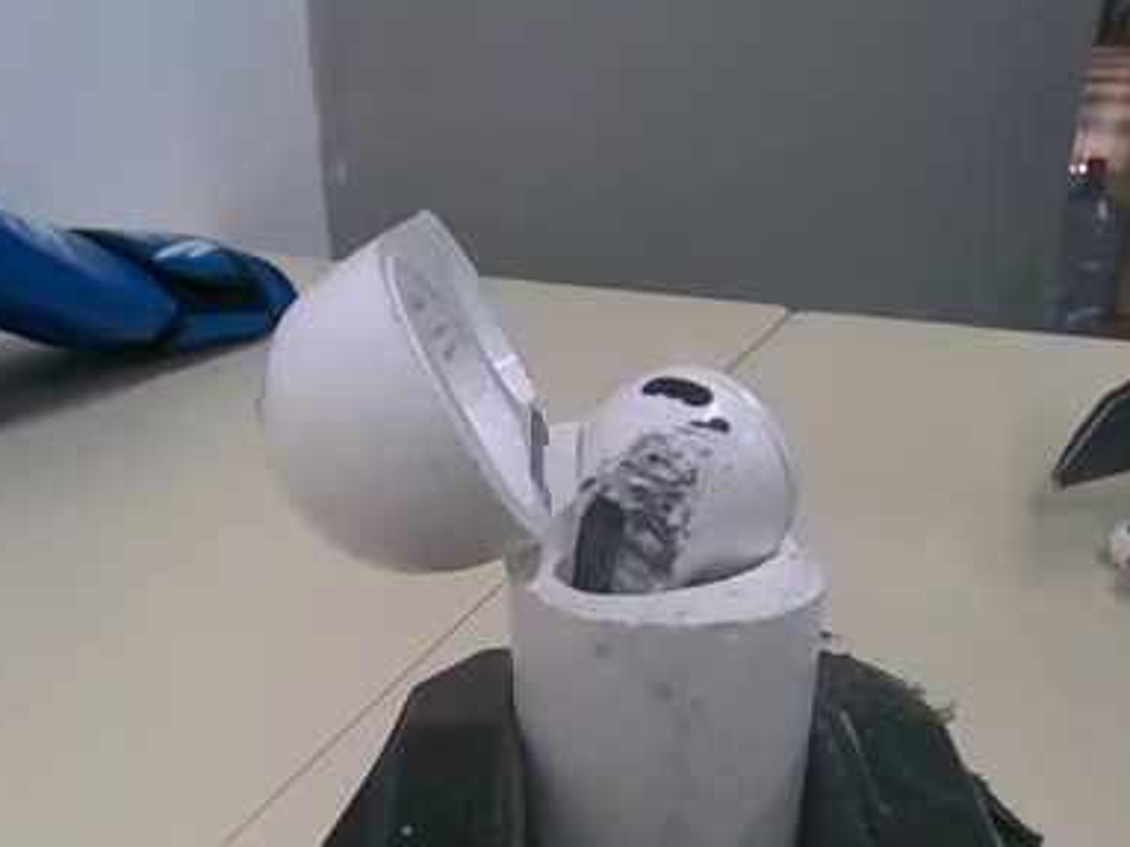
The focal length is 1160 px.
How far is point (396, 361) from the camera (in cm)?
6.5
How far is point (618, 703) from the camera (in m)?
0.069
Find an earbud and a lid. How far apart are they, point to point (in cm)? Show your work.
Earbud: at (688, 476), depth ≈ 7.0 cm
Lid: at (402, 426), depth ≈ 6.6 cm
Gap across the image ≈ 1.7 cm
Depth gap = 7.0 - 6.6 = 0.4 cm
Total distance = √(gap across the image² + depth gap²) = √(1.7² + 0.4²) = 1.7 cm
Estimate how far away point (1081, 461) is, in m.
0.386
